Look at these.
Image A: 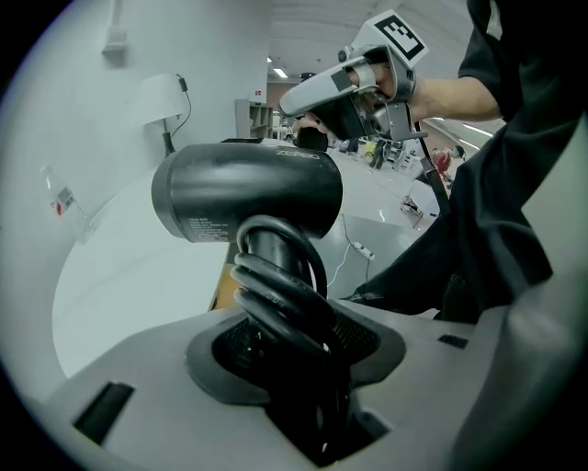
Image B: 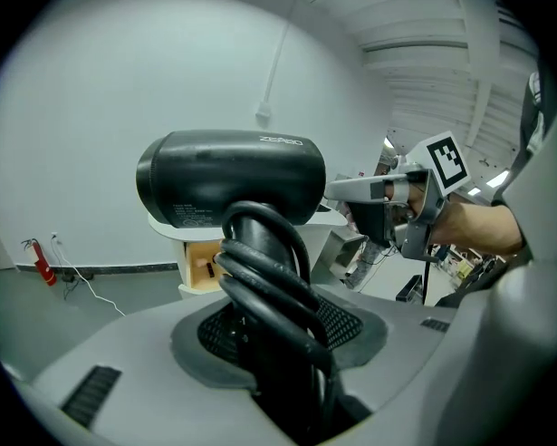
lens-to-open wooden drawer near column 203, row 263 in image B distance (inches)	23.2
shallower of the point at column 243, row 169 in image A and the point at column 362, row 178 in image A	point at column 243, row 169 in image A
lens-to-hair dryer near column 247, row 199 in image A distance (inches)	3.6
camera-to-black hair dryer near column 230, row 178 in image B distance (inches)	3.4
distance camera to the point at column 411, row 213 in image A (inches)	73.1
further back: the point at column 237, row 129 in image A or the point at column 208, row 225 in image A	point at column 237, row 129 in image A
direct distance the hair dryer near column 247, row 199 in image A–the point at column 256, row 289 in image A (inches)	2.3
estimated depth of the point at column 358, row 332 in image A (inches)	2.7
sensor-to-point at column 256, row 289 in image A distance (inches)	3.1
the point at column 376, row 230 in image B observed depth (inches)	7.2
